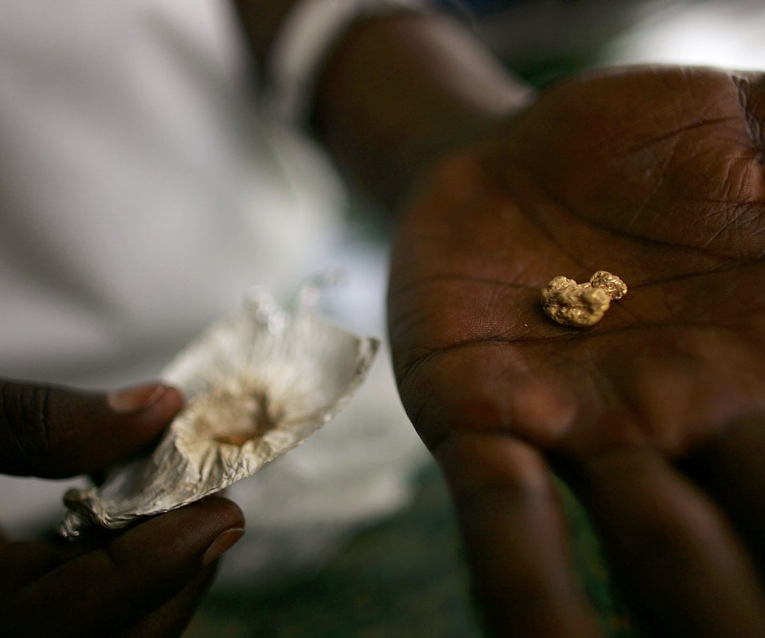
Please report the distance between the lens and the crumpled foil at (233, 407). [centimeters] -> 17.7 cm or so.
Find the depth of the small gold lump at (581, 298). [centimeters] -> 14.7 cm.
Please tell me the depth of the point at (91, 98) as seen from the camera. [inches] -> That's 9.0 in.
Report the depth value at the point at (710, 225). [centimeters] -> Around 15.7 cm.
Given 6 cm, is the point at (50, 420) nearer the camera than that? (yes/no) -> No.
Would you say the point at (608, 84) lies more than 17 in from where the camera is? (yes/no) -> No.
